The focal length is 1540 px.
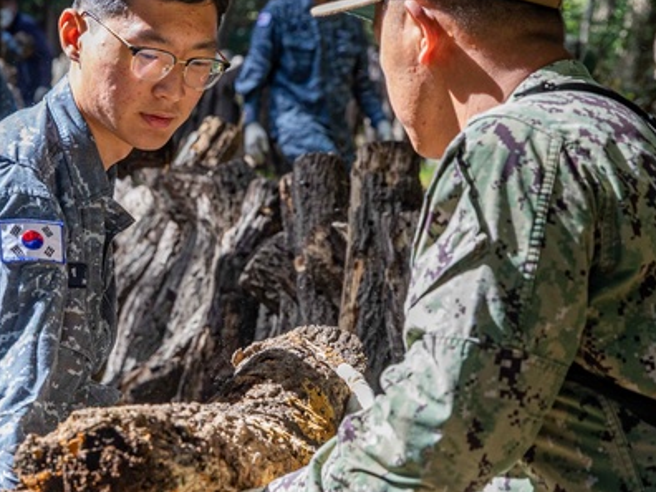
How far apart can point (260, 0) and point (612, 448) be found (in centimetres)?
2448

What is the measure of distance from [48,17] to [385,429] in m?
33.5

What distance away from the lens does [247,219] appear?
574 cm

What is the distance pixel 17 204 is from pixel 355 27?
7412 mm

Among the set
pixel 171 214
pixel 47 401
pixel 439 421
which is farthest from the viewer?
pixel 171 214

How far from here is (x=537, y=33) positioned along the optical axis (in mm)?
2329

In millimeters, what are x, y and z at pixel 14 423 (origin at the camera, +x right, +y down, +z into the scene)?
(-481, 272, 2329)

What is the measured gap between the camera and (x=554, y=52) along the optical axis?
2.35 metres

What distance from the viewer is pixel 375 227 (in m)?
4.79

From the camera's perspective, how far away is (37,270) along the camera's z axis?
247 centimetres

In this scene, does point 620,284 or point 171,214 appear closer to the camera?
point 620,284

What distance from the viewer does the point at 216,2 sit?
113 inches

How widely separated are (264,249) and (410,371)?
341 cm

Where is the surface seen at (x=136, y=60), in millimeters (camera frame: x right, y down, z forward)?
(-343, -333, 2760)

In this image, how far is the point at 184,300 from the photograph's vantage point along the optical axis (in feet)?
19.8

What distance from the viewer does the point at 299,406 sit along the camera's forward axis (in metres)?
2.70

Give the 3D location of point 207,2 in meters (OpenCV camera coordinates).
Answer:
(-0.22, -0.44, 2.83)

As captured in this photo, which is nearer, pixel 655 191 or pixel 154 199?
pixel 655 191

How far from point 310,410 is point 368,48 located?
24.9 ft

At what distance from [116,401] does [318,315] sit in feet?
7.78

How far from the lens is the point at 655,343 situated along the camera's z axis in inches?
82.0

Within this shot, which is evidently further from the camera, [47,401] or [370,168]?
[370,168]

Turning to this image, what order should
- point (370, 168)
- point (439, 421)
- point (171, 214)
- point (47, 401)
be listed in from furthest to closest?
point (171, 214)
point (370, 168)
point (47, 401)
point (439, 421)
